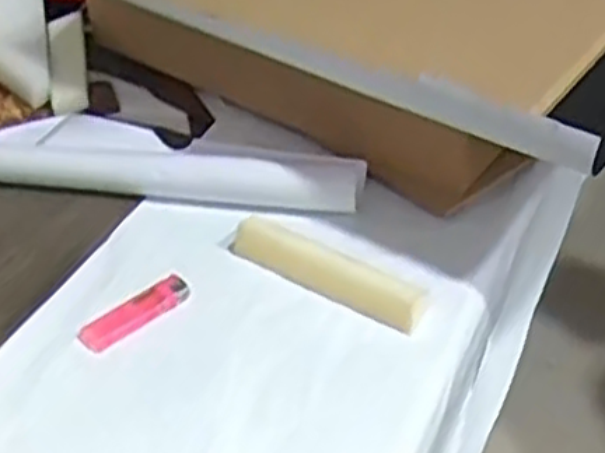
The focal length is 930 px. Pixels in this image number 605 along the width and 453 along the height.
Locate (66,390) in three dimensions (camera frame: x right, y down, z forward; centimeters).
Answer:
(-14.8, 10.4, 60.5)

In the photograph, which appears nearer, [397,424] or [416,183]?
[397,424]

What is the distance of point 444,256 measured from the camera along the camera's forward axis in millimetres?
709

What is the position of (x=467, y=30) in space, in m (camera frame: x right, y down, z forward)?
(0.144, -0.173, 0.807)

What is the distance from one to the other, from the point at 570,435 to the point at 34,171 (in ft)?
3.222

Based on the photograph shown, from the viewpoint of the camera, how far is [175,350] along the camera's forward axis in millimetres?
632

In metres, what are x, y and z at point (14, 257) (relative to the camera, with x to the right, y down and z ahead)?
(-0.205, 0.022, 0.685)

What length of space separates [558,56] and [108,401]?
0.450m

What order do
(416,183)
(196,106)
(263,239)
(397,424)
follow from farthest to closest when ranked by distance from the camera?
(196,106) → (416,183) → (263,239) → (397,424)

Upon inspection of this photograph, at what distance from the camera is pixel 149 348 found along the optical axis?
2.064ft

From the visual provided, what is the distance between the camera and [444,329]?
0.626 metres

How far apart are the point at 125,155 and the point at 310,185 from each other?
0.488 feet

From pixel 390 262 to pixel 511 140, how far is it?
135 millimetres

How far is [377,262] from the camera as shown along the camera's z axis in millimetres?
671

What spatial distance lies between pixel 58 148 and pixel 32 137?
2.3 cm

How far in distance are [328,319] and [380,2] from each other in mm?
343

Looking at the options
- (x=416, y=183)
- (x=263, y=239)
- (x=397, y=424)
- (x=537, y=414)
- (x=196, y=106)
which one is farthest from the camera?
(x=537, y=414)

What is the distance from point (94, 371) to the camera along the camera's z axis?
0.614 meters

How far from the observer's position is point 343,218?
718mm

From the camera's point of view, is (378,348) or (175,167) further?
(175,167)

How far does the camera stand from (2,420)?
58.4 cm

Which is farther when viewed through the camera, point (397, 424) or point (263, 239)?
point (263, 239)

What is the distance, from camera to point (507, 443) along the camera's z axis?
1.398 meters
